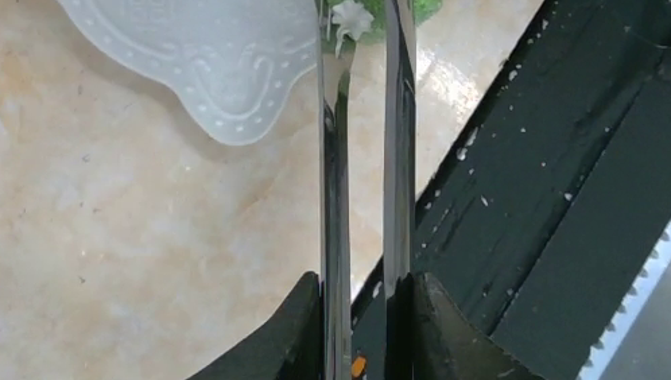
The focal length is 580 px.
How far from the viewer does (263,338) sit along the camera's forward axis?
0.099 metres

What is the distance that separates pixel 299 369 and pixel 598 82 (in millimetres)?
254

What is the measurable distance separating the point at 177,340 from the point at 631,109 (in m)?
0.246

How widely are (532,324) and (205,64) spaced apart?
197 millimetres

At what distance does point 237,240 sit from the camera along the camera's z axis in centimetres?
26.7

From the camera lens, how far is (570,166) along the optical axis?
0.285 meters

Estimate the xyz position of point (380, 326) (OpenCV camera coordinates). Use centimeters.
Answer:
(2.2, 6.5, 27.6)

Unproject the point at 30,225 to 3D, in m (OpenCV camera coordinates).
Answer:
(-0.130, 0.015, 0.254)

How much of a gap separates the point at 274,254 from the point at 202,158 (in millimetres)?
53

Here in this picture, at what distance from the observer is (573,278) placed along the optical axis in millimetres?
285

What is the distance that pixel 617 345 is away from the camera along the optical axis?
291mm

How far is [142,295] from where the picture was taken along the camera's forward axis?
0.858 feet

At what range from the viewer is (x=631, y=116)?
0.285 metres

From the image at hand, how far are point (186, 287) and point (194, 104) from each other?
0.082m

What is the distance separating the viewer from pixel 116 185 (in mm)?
258

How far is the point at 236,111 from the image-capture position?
246 mm

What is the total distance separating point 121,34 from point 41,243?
0.095 metres

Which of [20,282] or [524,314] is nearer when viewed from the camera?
[20,282]

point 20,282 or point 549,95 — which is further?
point 549,95

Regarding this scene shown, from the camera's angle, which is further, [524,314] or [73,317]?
[524,314]

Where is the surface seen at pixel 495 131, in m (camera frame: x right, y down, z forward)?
(0.078, -0.028, 0.280)
